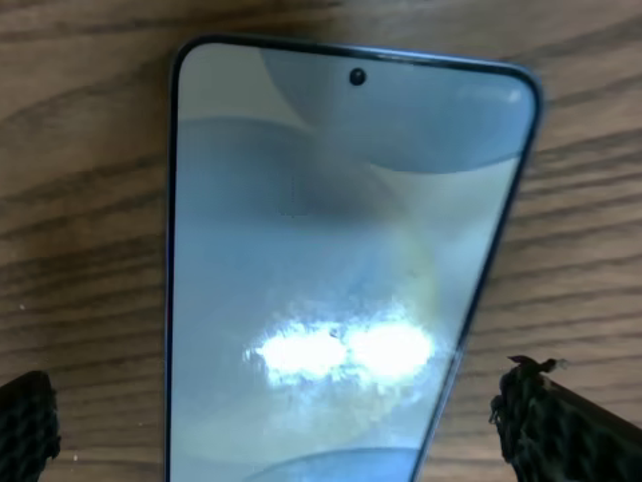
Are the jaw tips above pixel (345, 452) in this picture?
Yep.
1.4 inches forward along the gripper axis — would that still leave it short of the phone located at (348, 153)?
Nope.
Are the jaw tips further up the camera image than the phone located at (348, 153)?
Nope.
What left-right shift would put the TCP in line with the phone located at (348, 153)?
1.9 centimeters right to line up with the phone located at (348, 153).
